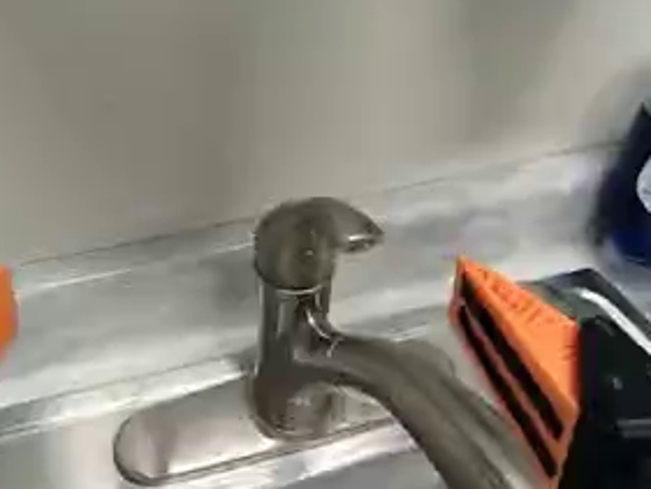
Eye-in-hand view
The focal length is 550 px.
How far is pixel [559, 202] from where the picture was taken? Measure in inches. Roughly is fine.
21 inches
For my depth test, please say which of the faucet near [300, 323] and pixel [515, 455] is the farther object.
the faucet near [300, 323]
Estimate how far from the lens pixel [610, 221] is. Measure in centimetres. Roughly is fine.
54 centimetres
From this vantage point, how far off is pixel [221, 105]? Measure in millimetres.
360 millimetres
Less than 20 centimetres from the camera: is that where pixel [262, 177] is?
no
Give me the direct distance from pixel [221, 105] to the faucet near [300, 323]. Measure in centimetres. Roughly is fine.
15 centimetres
